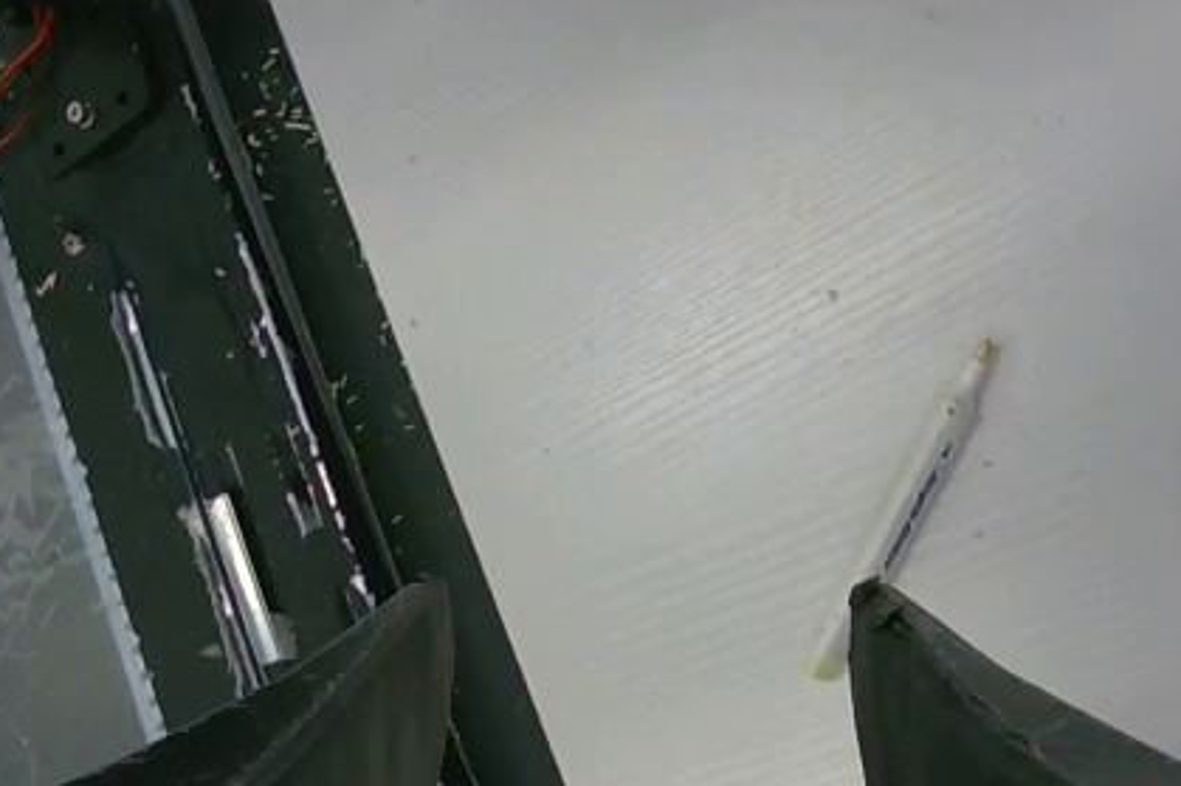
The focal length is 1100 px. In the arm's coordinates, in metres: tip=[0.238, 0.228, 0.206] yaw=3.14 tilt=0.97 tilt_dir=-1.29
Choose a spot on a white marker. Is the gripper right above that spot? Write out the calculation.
White marker: at (934, 457)
Where the gripper would land: (895, 546)
Error right in the picture ≈ 0.012 m
Error up in the picture ≈ 0.025 m
Picture right, in the arm's axes = (cos(yaw), sin(yaw)) = (cos(3.14), sin(3.14)) = (-1.000, 0.002)
Picture up, in the arm's axes = (-sin(yaw), cos(yaw)) = (-0.002, -1.000)
Move = error right × picture right + error up × picture up = 0.012 × (-1.000, 0.002) + 0.025 × (-0.002, -1.000) = (-0.012, -0.025) m
New position = tip + move = (0.238, 0.228) + (-0.012, -0.025) = (0.226, 0.203) m
Distance to move = √((-0.012)² + (-0.025)²) = 0.028 m
Lined up (within 0.02 m)? 0.028 ≥ 0.02, so no
